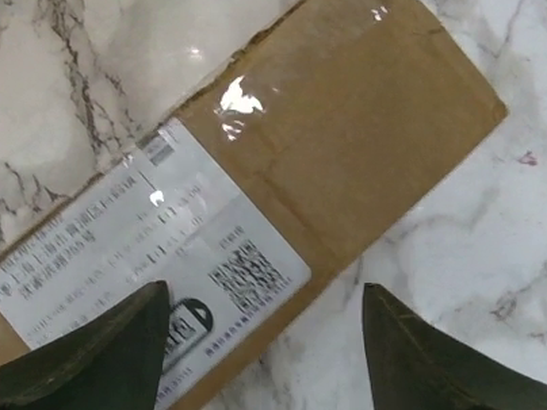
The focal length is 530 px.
Need to know the nearer one: the spot at pixel (205, 314) or the spot at pixel (83, 156).
a) the spot at pixel (205, 314)
b) the spot at pixel (83, 156)
a

Identify whichever of the spot at pixel (220, 310) and the spot at pixel (79, 115) lies farther from the camera.
a) the spot at pixel (79, 115)
b) the spot at pixel (220, 310)
a

How far is the spot at pixel (111, 286) from me, looking through this camera?
a) 15.6 cm
b) 8.7 cm
c) 28.1 cm
a

